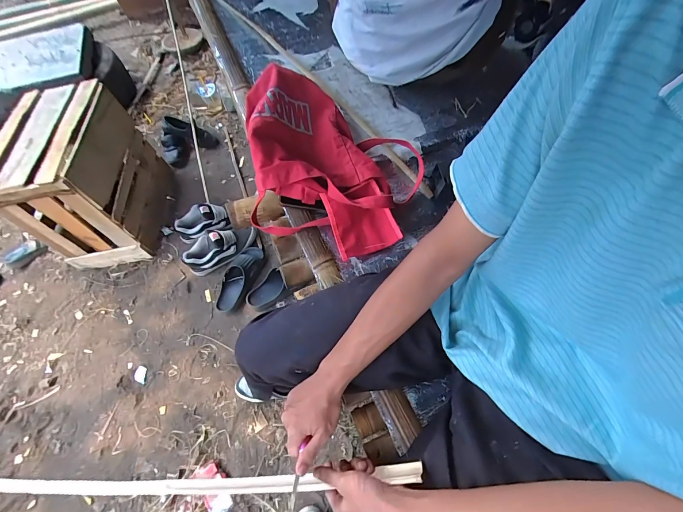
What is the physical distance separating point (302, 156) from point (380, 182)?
16.3cm

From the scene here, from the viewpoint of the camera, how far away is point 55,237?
1.104 meters

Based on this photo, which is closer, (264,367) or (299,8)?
(264,367)

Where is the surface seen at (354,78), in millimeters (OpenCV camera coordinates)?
(34, -464, 840)

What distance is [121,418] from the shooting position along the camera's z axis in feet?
3.195

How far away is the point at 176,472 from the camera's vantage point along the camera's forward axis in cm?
90.3

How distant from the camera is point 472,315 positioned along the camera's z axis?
43.8cm

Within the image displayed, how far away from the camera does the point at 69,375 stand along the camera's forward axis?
1058 mm

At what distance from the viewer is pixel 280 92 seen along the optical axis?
0.656 m

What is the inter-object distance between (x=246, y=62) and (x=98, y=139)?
2.435 ft

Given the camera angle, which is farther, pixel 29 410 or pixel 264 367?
pixel 29 410

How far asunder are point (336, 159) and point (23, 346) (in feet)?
4.295

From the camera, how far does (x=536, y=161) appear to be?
0.250 meters

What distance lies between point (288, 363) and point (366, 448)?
0.181 meters

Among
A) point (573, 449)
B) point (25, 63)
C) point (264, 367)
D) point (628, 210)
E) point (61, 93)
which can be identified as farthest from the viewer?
point (25, 63)

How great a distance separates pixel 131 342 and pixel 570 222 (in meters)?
1.261

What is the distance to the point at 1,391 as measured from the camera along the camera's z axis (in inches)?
41.53

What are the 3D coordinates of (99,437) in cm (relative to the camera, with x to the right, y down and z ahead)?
(-72.0, 54.1, 95.5)

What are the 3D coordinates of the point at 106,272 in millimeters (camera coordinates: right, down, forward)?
(-899, 65, 1226)

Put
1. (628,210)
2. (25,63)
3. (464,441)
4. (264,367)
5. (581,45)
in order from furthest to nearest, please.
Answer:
(25,63) → (264,367) → (464,441) → (628,210) → (581,45)

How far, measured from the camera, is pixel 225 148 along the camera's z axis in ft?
5.020

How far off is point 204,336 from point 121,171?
2.692 ft

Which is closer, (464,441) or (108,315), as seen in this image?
(464,441)
